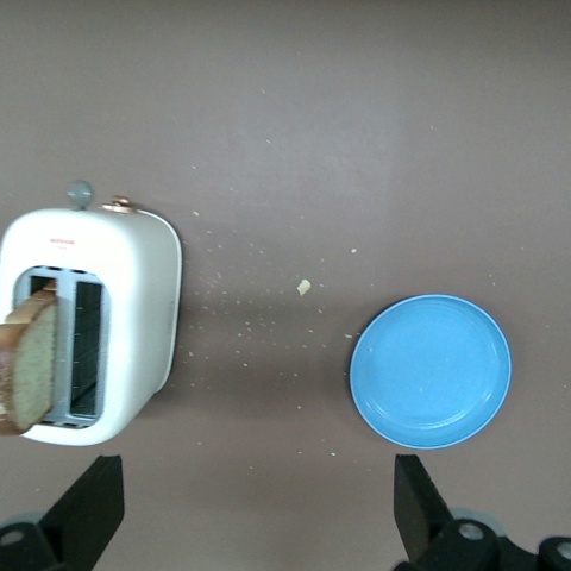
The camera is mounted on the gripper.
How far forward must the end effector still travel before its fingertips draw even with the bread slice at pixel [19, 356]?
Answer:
19.4 cm ahead.
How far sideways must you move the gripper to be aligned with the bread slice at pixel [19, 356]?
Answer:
For the bread slice at pixel [19, 356]: 20.2 cm to the left.
